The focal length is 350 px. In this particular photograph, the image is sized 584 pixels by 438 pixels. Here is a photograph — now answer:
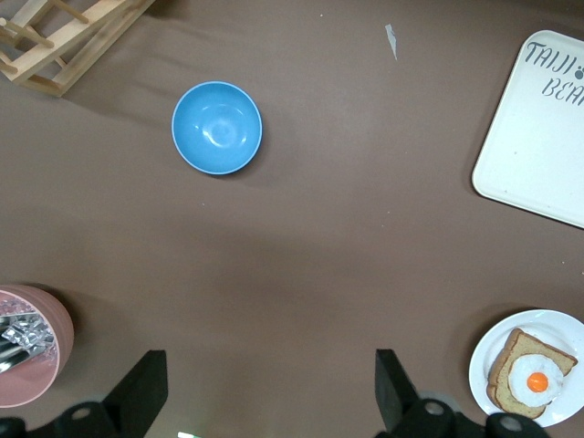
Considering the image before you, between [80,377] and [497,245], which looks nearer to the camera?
[497,245]

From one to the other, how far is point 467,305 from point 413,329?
0.102 metres

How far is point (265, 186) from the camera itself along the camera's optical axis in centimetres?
58.0

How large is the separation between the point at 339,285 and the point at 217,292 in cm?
21.1

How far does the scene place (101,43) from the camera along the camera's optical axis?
1.747 feet

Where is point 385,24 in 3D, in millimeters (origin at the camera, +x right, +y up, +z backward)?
(138, 304, -536)

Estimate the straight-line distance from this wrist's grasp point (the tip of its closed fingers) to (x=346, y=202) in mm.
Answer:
440

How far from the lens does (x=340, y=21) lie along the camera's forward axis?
1.759ft

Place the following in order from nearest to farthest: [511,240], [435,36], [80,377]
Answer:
[435,36] → [511,240] → [80,377]

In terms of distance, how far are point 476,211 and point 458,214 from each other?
30 mm

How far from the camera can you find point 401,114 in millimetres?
557

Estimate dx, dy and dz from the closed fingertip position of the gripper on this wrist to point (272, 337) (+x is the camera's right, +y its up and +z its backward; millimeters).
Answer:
(-30, -140, -460)

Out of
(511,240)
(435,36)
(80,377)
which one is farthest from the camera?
(80,377)

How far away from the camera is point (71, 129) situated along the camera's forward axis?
0.569 metres

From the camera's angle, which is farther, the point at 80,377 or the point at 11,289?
the point at 80,377

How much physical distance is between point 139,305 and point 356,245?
1.289 feet

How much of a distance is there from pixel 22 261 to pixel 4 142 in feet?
0.660

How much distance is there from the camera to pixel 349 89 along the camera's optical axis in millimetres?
553

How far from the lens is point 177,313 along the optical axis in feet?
2.034

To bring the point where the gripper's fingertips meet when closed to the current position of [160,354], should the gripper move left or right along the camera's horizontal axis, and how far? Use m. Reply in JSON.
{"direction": "left", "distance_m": 0.046}

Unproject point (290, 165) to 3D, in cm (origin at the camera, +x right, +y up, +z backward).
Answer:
(-0.7, 9.3, -57.4)

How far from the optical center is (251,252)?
0.599 m

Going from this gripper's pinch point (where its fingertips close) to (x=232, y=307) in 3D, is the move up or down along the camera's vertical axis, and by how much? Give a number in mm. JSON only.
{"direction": "down", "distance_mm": 86}

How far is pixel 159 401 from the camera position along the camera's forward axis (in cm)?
14.2

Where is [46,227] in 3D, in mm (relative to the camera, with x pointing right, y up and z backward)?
(-423, -8, -598)

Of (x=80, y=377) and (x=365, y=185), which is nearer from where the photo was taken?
(x=365, y=185)

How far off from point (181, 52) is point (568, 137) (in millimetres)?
626
